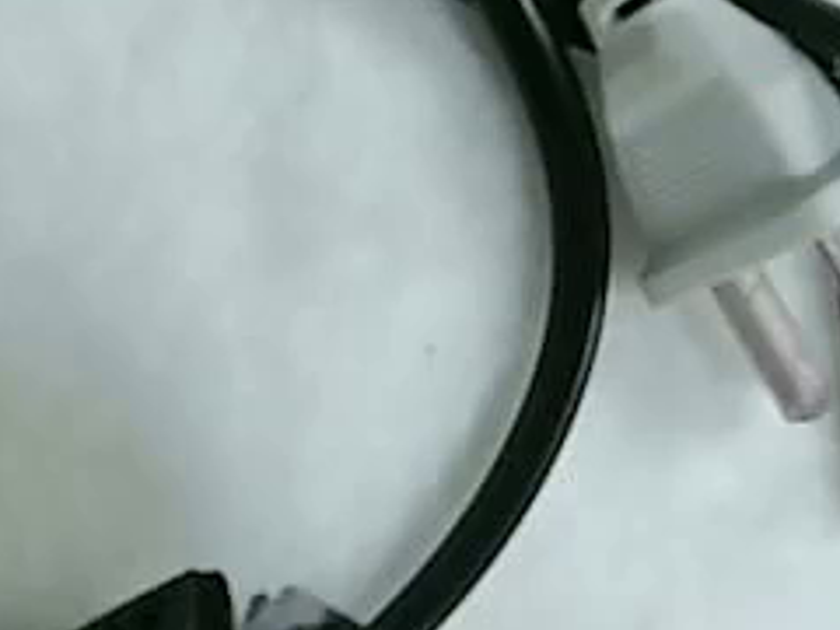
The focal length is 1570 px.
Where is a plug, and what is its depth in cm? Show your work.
Location: (754, 166)
Edge pixels: (613, 151), (835, 88)
Span in pixels = √((835 − 613)² + (151 − 88)²) = 231 px
True span ≈ 1.8 cm
Depth = focal length × true span / span in pixels = 1570 × 1.8 / 231 = 12.2 cm
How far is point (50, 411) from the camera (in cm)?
13.4
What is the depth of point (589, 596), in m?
0.143
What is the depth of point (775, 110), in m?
0.126
